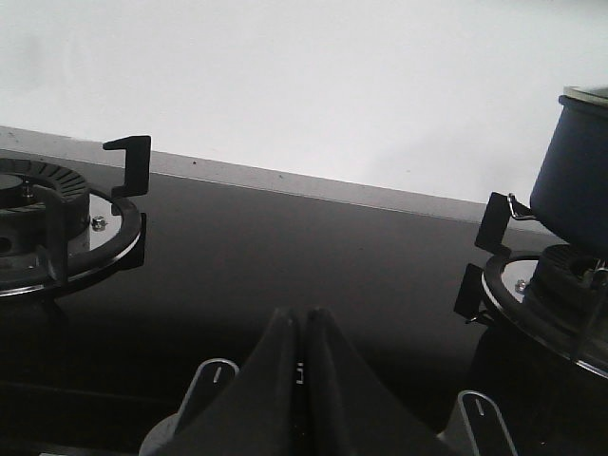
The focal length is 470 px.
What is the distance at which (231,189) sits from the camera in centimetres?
48.4

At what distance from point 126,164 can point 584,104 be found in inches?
12.70

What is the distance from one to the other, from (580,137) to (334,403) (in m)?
0.28

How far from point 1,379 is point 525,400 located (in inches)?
10.04

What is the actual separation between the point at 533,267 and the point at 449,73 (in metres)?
0.25

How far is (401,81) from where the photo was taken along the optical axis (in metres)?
0.54

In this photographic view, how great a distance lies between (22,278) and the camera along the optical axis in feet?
0.86

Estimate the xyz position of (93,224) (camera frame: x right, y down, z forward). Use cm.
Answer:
(-15.0, 1.1, 33.5)

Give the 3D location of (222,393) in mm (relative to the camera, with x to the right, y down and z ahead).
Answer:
(-13, 29, 75)

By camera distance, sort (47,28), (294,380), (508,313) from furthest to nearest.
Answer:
(47,28), (508,313), (294,380)

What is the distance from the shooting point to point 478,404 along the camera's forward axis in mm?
116

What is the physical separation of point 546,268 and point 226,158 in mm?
368

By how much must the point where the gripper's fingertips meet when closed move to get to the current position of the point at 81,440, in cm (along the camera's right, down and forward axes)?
(-8.8, 5.8, 7.0)

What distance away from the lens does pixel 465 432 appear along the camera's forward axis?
10.9 centimetres

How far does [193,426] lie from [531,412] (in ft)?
0.76

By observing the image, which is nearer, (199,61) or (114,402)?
(114,402)

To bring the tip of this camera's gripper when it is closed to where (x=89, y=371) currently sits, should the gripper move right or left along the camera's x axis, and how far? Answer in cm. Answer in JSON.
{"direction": "left", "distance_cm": 10.0}

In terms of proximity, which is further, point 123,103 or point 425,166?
point 425,166

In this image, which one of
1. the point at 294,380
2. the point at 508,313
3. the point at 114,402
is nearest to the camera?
the point at 294,380

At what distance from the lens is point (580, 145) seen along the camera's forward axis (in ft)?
0.95

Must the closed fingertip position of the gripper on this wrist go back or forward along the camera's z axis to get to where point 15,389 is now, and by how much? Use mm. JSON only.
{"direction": "forward", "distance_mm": 89}

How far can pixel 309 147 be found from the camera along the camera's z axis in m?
0.56

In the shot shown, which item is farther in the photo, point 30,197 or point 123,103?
point 123,103

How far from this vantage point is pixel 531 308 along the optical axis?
32.0 centimetres

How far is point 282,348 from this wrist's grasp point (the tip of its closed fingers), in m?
0.03

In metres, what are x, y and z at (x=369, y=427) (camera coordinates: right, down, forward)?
(0.009, 0.030, 0.066)

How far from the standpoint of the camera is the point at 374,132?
55.8cm
